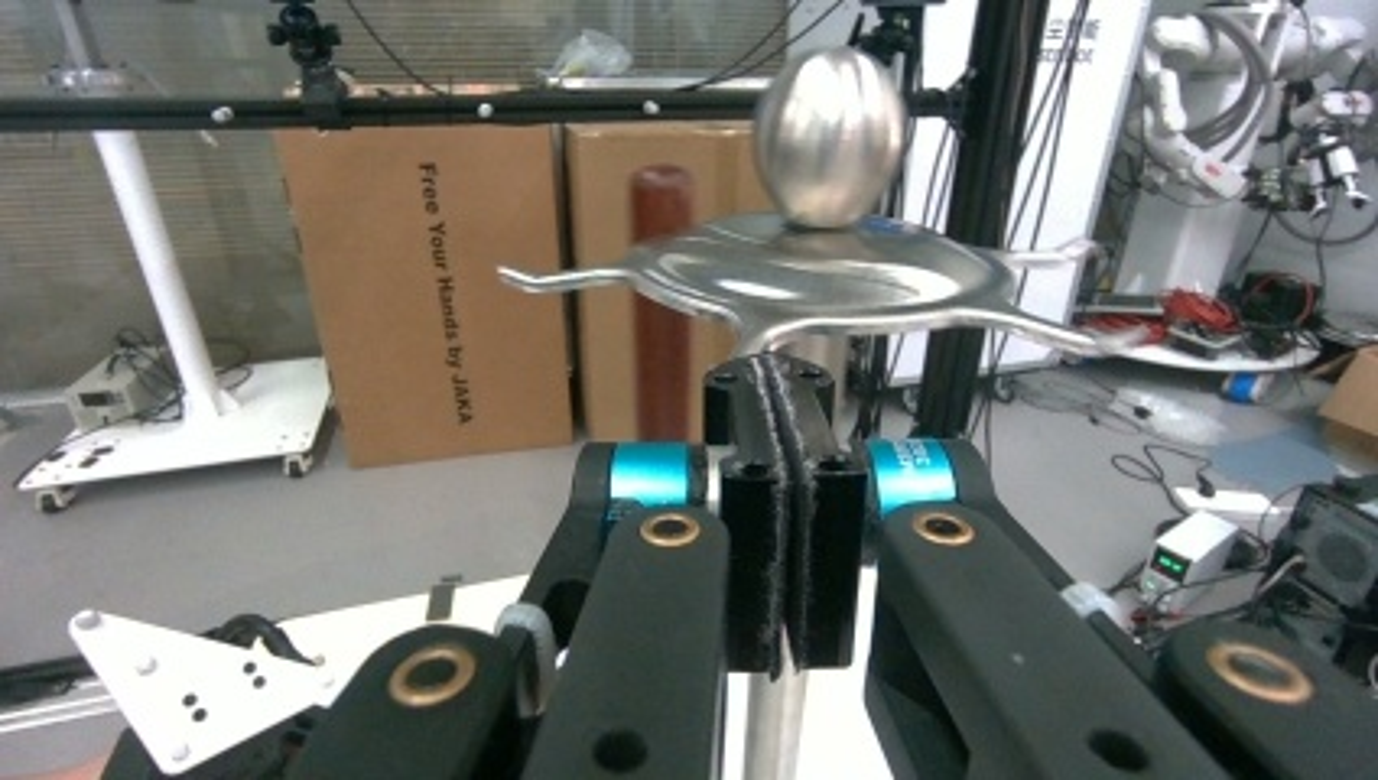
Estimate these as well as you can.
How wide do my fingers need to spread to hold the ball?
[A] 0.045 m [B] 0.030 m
[B]
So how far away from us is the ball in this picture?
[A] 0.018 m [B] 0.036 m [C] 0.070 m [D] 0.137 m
[D]
